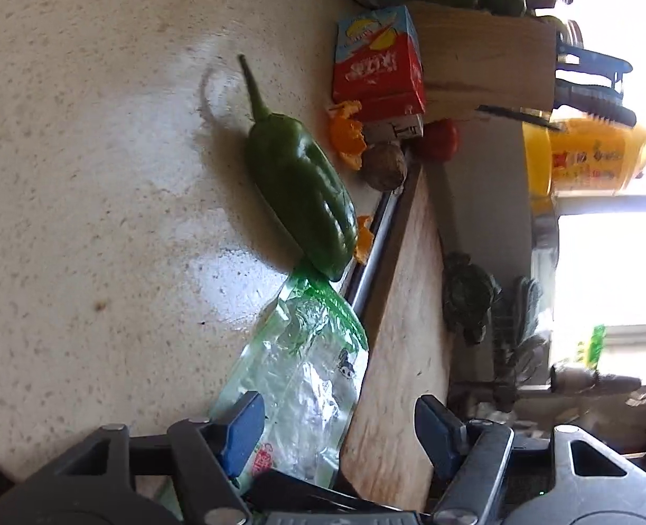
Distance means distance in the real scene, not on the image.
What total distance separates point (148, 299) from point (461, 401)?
2.200 feet

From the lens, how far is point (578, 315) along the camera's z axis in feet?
2.506

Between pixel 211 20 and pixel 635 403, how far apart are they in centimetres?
105.1

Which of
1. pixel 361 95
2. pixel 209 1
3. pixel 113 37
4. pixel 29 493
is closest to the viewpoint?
pixel 29 493

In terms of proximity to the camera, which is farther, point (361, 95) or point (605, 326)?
point (605, 326)

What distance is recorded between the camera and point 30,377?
0.266ft

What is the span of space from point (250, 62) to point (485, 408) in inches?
27.40

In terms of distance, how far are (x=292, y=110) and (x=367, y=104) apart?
8.8 centimetres

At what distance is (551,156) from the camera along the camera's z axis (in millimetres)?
500

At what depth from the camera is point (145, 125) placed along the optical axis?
12.8 centimetres

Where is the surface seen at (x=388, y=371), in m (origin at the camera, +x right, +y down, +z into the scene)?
(0.050, 0.082, 0.288)

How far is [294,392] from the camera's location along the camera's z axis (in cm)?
18.4

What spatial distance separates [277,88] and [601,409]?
95.1cm

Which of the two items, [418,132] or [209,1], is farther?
[418,132]

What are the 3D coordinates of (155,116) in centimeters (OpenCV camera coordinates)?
(-6.3, -5.7, 13.3)

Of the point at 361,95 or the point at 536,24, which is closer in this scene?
the point at 361,95

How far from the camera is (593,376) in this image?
1.432 ft

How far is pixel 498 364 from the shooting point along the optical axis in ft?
2.072

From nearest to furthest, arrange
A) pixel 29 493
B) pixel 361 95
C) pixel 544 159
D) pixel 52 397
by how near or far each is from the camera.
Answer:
pixel 29 493
pixel 52 397
pixel 361 95
pixel 544 159

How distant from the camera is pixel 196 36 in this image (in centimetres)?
15.3

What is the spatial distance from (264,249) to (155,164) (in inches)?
3.03

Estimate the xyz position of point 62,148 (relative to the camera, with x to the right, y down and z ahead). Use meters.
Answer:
(-0.079, -0.037, 0.096)

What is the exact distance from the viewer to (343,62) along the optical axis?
0.301 meters
